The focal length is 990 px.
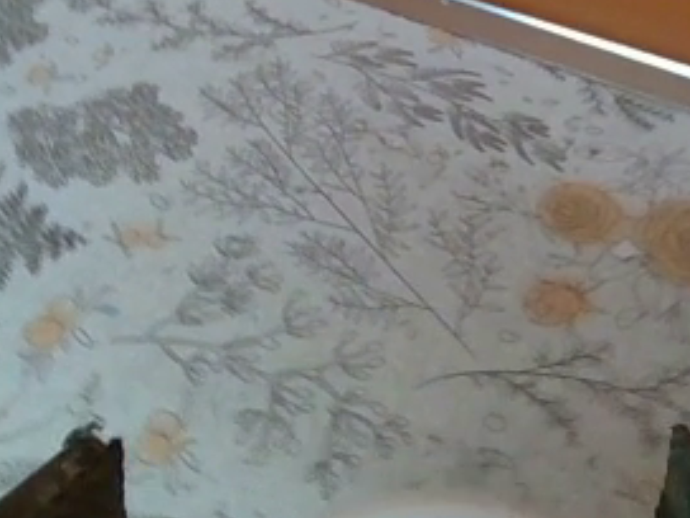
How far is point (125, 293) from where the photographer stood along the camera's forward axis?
0.337 metres

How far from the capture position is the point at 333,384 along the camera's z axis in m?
0.314

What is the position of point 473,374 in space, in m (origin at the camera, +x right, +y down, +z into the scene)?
(0.040, 0.036, 0.314)

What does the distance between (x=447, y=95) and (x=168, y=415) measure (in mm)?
164

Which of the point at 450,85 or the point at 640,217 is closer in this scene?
the point at 640,217

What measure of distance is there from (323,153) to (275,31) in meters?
0.072

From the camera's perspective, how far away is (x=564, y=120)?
37.5 centimetres

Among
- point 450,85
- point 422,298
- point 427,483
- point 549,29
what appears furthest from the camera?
point 549,29

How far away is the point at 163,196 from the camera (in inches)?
14.18

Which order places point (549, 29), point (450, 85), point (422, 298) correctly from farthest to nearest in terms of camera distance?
point (549, 29), point (450, 85), point (422, 298)

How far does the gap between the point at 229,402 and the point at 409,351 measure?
59 millimetres

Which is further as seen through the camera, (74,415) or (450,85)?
(450,85)

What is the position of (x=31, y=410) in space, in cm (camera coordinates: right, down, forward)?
(-9.6, 4.6, 31.3)

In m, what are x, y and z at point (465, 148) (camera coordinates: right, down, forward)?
(0.045, -0.042, 0.368)

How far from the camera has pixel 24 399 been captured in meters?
0.315

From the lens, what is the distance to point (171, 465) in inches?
11.86

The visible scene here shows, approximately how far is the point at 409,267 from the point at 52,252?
0.407 feet

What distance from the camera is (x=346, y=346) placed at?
1.055 ft

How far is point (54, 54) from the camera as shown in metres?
0.406

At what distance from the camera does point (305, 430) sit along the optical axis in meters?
0.306

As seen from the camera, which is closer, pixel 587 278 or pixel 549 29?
pixel 587 278

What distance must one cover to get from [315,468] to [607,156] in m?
0.159

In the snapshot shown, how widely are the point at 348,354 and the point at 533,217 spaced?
8.4 centimetres
